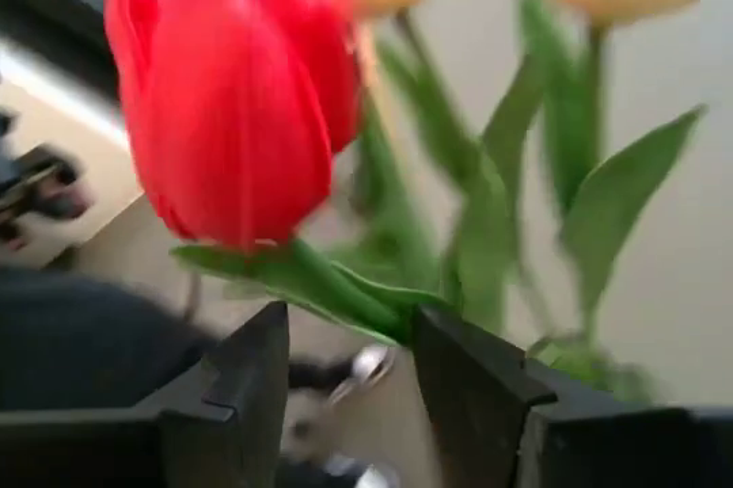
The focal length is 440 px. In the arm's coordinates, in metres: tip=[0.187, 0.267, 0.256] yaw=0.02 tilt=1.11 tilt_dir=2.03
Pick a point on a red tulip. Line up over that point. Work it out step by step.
Red tulip: pixel (231, 115)
Going straight down, the gripper lands at: (608, 450)
Offset right in the image: about 0.009 m, after correcting for the viewing angle (in raw pixels, the point is left of the landing spot)
Offset up in the image: about 0.020 m
Image right, in the arm's axes = (cos(yaw), sin(yaw)) = (cos(0.02), sin(0.02)) = (1.000, 0.020)
Image up, in the arm's axes = (-sin(yaw), cos(yaw)) = (-0.020, 1.000)
Move = offset right * image right + offset up * image up = 0.009 * (1.000, 0.020) + 0.020 * (-0.020, 1.000) = (0.009, 0.020) m
New position = tip + move = (0.187, 0.267) + (0.009, 0.020) = (0.196, 0.287) m
Distance to move = sqrt(0.009^2 + 0.020^2) = 0.022 m
Lined up before moving (within 0.02 m)? 0.022 >= 0.02, so no
